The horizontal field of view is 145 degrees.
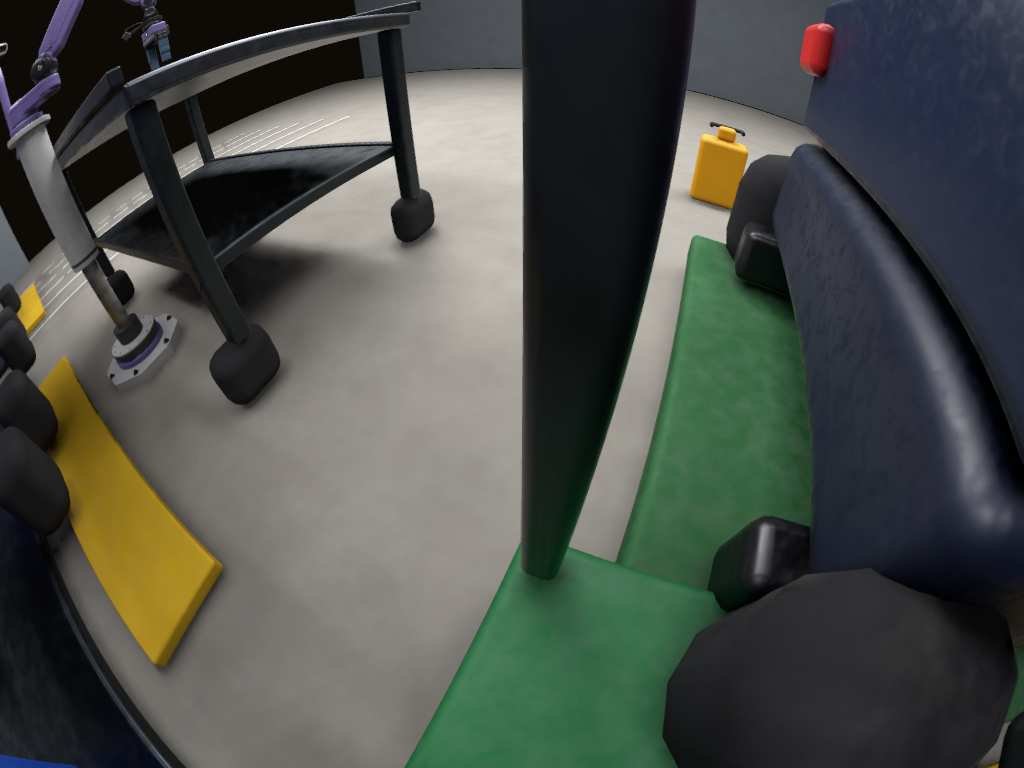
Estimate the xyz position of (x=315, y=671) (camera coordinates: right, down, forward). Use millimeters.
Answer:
(-357, 522, 542)

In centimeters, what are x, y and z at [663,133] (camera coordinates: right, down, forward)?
(4.3, -7.1, 9.4)

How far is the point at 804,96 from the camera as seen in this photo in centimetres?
439.3

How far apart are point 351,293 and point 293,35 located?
0.831m

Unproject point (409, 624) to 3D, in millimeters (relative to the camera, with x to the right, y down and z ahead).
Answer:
(-183, 429, 618)

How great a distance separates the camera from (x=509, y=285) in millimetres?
1243

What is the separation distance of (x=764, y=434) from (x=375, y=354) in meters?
0.965

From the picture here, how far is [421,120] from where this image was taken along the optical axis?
296.1cm

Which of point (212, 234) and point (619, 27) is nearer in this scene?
point (619, 27)

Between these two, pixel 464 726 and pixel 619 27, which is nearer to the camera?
pixel 619 27

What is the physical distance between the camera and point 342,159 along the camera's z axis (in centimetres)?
110.7

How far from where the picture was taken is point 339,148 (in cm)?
121.6

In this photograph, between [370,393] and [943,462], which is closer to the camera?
[943,462]

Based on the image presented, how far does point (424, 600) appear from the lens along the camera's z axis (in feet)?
2.128

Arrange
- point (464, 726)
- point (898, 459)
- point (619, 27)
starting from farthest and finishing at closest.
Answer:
point (464, 726), point (898, 459), point (619, 27)

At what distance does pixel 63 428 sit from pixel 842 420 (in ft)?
6.874

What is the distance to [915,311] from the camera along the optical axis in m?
0.275

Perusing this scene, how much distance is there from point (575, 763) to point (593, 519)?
1.559ft

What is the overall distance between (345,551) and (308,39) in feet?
3.764

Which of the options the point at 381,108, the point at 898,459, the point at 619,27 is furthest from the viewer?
the point at 381,108

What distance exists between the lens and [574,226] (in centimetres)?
12.3

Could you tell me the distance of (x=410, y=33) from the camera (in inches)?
244.89

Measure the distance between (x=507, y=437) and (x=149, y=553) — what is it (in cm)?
90.7
